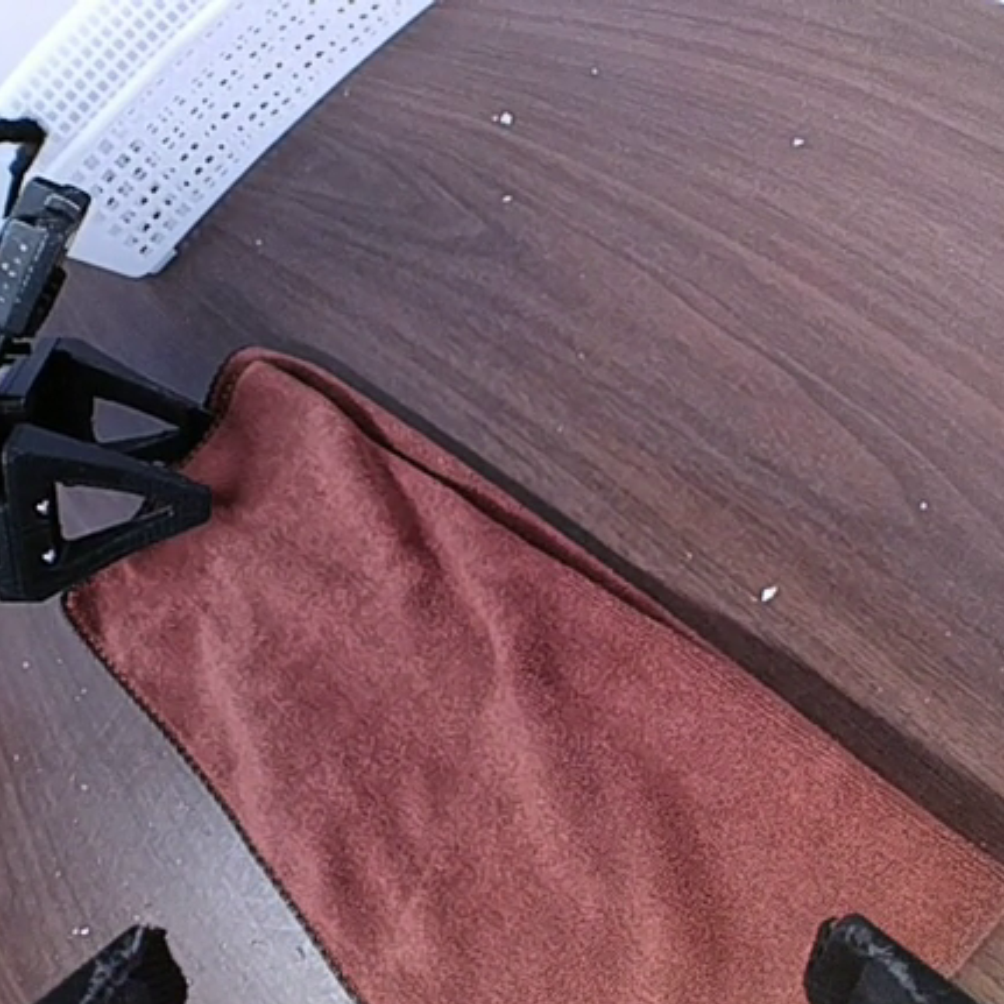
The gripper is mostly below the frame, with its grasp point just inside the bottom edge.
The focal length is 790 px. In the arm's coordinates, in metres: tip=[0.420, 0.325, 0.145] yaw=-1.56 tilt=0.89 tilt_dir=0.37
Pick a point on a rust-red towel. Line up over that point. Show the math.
Rust-red towel: pixel (569, 849)
Going straight down, the gripper lands at: (673, 918)
Offset right in the picture ≈ -0.028 m
Offset up in the picture ≈ 0.020 m
Picture right, in the arm's axes = (cos(yaw), sin(yaw)) = (cos(-1.56), sin(-1.56)) = (0.011, -1.000)
Picture up, in the arm's axes = (-sin(yaw), cos(yaw)) = (1.000, 0.011)
Move = offset right · picture right + offset up · picture up = -0.028 · (0.011, -1.000) + 0.020 · (1.000, 0.011) = (0.020, 0.028) m
Goal = tip + move = (0.420, 0.325) + (0.020, 0.028) = (0.440, 0.353) m
Length of the move = √(0.020² + 0.028²) = 0.034 m
Lined up before the move (within 0.02 m)? 0.034 ≥ 0.02, so no
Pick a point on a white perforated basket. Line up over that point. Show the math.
White perforated basket: pixel (159, 99)
Going straight down, the gripper lands at: (673, 918)
Offset right in the picture ≈ -0.182 m
Offset up in the picture ≈ 0.345 m
Picture right, in the arm's axes = (cos(yaw), sin(yaw)) = (cos(-1.56), sin(-1.56)) = (0.011, -1.000)
Picture up, in the arm's axes = (-sin(yaw), cos(yaw)) = (1.000, 0.011)
Move = offset right · picture right + offset up · picture up = -0.182 · (0.011, -1.000) + 0.345 · (1.000, 0.011) = (0.343, 0.186) m
Goal = tip + move = (0.420, 0.325) + (0.343, 0.186) = (0.763, 0.511) m
Length of the move = √(0.343² + 0.186²) = 0.390 m
Lined up before the move (within 0.02 m)? 0.390 ≥ 0.02, so no
